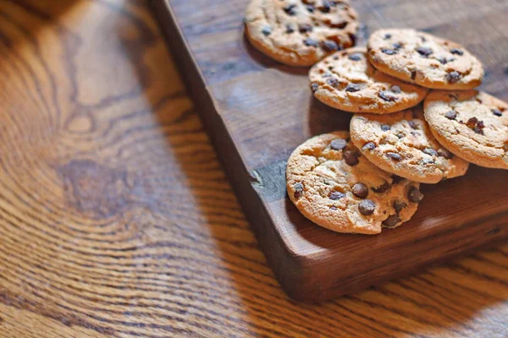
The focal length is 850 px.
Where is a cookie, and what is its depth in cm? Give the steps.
Pixel: (347, 188)
Opposite edges: (288, 160), (411, 215)
Span in the image = sqrt((411 - 288)^2 + (215 - 160)^2) = 135 px
True span ≈ 6.2 cm
Depth = focal length * true span / span in the image = 850 * 6.2 / 135 = 39.0 cm
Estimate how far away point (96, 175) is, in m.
0.458
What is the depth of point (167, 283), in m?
0.418
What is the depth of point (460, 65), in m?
0.418
